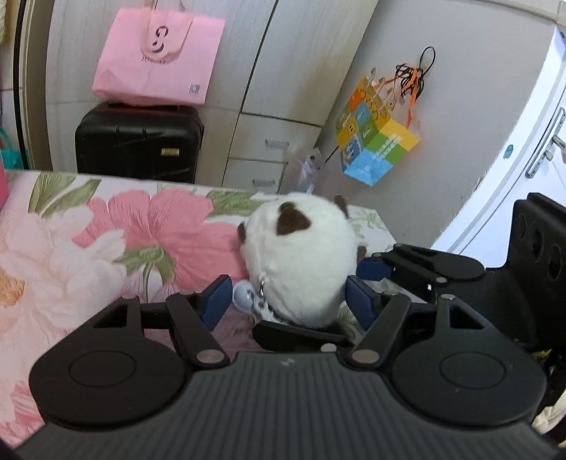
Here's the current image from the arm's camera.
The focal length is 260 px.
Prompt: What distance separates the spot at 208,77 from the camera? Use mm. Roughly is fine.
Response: 585 mm.

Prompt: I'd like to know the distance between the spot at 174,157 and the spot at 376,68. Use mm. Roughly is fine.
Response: 689 mm.

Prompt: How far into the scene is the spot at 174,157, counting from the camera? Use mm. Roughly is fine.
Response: 623 mm.

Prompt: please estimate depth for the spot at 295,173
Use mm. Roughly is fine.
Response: 1031 mm.

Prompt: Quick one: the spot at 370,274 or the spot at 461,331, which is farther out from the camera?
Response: The spot at 370,274.

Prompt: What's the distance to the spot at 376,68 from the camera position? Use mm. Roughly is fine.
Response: 737 mm.

